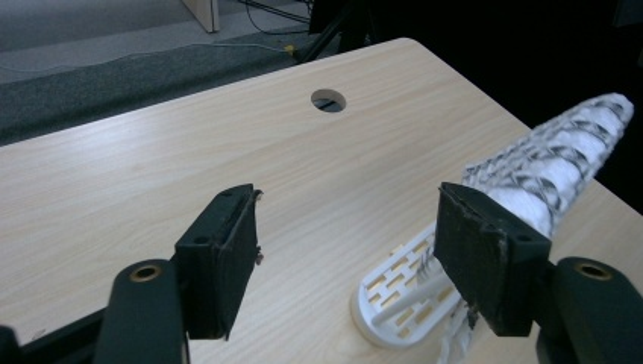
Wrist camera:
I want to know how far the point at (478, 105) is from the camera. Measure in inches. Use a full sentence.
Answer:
From the lens, the point at (478, 105) is about 20.0 in away.
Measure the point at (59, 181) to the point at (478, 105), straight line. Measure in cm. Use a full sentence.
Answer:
The distance of the point at (59, 181) from the point at (478, 105) is about 54.4 cm.
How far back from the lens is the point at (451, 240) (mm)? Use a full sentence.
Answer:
The distance from the camera to the point at (451, 240) is 91 mm.
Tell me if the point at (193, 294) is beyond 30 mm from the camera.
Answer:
Yes.
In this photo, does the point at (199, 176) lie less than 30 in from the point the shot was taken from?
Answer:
Yes.
